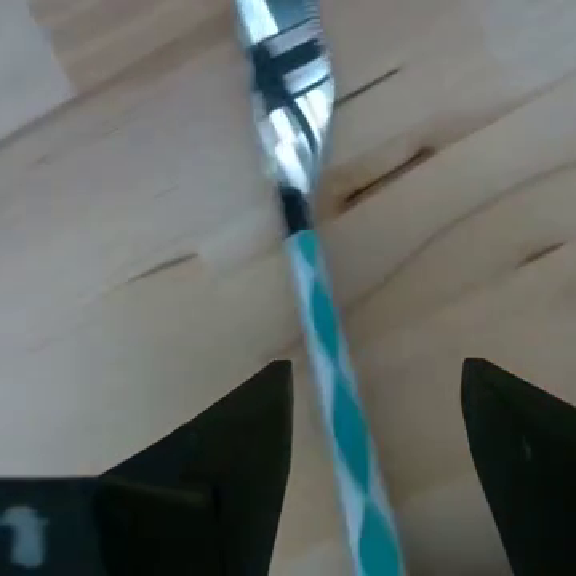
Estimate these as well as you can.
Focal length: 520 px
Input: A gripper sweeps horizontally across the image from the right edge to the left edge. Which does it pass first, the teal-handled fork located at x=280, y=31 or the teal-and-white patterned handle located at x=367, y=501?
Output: The teal-and-white patterned handle.
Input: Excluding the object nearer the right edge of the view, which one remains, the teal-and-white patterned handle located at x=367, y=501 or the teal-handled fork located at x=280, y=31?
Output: The teal-handled fork.
